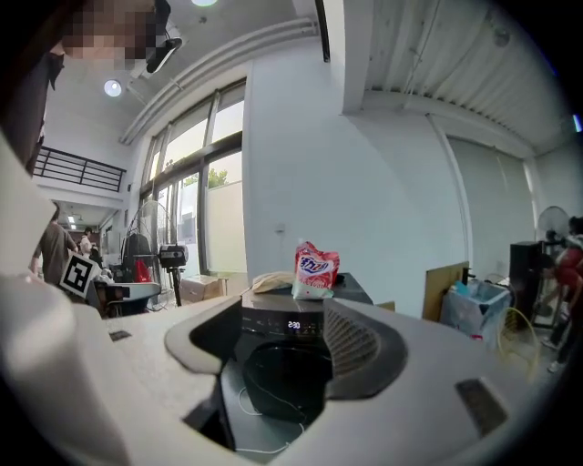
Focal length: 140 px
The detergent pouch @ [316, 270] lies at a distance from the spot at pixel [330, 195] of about 0.86 meters.
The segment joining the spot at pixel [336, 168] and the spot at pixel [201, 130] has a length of 2.78 meters.
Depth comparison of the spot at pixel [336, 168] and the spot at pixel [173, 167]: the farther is the spot at pixel [173, 167].
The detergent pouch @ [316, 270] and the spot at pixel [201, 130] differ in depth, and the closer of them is the detergent pouch @ [316, 270].
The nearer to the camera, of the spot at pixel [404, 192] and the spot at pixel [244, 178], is the spot at pixel [404, 192].
